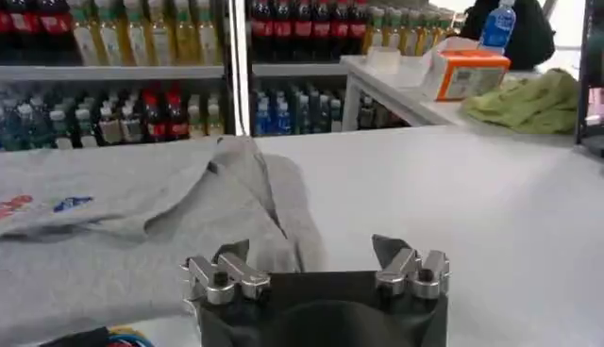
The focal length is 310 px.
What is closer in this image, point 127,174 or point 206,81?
point 127,174

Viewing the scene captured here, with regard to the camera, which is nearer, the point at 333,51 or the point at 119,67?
the point at 119,67

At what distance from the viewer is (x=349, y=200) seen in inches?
12.98

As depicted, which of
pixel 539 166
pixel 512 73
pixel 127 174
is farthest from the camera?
pixel 512 73

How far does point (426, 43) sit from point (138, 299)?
1.33 m

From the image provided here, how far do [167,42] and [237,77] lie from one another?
25.2 cm

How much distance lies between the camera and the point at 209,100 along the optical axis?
47.30 inches

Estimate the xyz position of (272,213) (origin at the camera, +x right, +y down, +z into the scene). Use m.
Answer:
(-0.032, 0.033, 0.302)

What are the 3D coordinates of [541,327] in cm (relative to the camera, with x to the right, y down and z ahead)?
(16.4, 10.3, 21.5)

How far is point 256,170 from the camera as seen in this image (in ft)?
1.20

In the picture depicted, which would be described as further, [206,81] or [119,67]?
[206,81]

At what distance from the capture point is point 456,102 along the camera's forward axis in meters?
0.66

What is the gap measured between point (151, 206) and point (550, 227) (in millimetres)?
396

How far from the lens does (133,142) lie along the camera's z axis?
111.9 centimetres

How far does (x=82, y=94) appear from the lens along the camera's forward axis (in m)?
1.18

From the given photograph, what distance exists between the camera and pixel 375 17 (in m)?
1.14

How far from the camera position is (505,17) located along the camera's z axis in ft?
2.38

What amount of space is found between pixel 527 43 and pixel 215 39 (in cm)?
98.4

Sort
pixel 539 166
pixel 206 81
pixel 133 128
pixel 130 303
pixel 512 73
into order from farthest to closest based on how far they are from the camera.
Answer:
1. pixel 206 81
2. pixel 133 128
3. pixel 512 73
4. pixel 539 166
5. pixel 130 303

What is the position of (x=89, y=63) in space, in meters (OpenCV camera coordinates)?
(-0.684, -0.364, 0.974)

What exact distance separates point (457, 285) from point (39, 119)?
1291mm

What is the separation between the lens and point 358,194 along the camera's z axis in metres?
0.34

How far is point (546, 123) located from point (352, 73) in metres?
0.59
